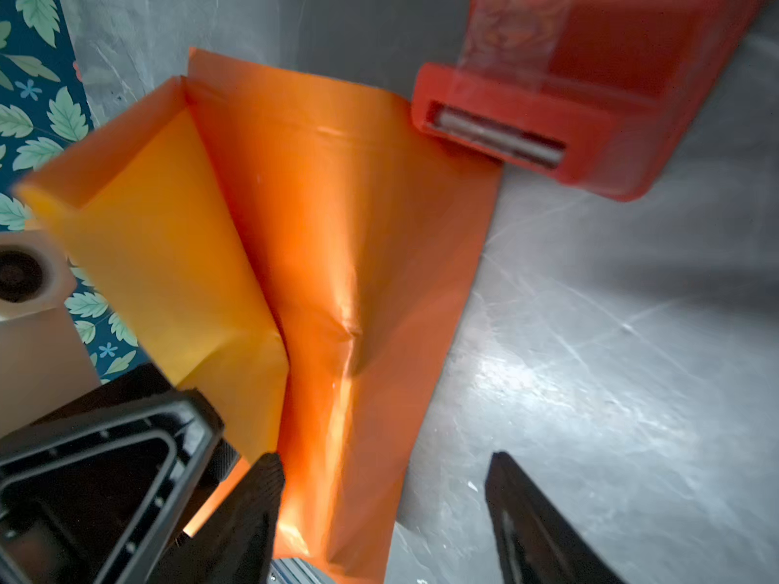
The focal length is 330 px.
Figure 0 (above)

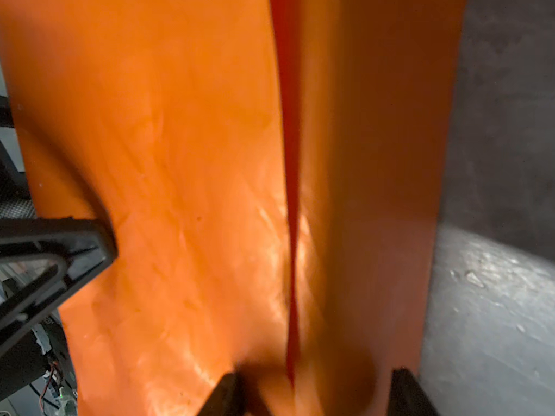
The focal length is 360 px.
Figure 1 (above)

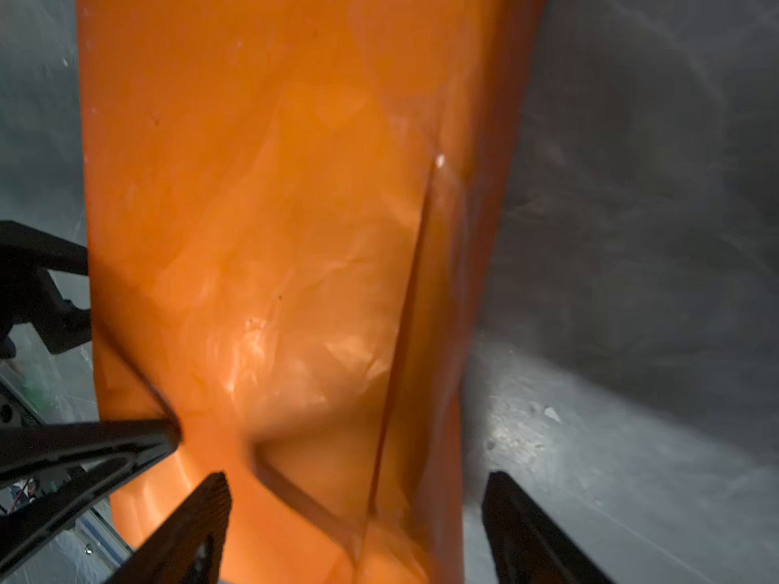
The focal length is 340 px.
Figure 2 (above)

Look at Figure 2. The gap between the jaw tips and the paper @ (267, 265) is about 6.2 centimeters.
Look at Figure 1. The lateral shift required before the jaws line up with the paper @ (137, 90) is 4.2 centimeters to the left.
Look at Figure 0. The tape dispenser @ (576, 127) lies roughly 9.2 centimeters from the fingertips.
